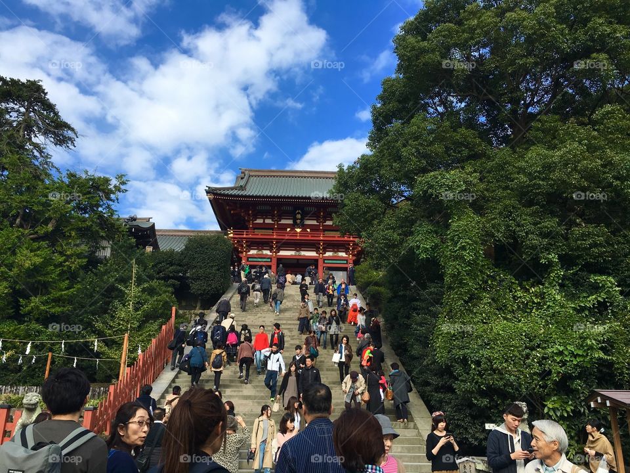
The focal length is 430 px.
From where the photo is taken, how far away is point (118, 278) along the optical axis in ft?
51.9

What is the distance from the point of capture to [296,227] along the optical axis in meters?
27.8

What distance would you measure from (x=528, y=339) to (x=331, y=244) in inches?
748

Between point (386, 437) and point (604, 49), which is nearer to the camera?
point (386, 437)

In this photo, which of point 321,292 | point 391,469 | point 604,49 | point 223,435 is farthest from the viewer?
point 321,292

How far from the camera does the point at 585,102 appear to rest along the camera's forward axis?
12086 mm

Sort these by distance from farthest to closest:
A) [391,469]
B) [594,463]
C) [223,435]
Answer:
[594,463], [391,469], [223,435]

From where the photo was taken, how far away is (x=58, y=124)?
1845cm

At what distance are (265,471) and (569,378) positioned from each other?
6267 millimetres

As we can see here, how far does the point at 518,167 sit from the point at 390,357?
662cm

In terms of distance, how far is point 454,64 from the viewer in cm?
1230

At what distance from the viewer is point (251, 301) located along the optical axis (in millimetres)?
19359

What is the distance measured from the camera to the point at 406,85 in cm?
1357

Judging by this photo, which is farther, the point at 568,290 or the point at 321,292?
the point at 321,292

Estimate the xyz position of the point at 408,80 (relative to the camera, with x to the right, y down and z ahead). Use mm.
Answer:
(2894, -4823, 13391)

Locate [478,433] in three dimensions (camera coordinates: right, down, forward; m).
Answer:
(3.44, 4.15, 9.10)

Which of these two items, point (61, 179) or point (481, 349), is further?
point (61, 179)

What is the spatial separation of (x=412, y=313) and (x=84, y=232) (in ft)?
40.9

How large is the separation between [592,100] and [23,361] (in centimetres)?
1841

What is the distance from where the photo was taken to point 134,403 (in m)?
3.15

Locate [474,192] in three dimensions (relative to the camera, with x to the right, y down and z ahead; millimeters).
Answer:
(3938, -1075, 10664)

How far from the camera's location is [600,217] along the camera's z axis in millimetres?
10156

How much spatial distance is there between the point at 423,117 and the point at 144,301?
11.3 m
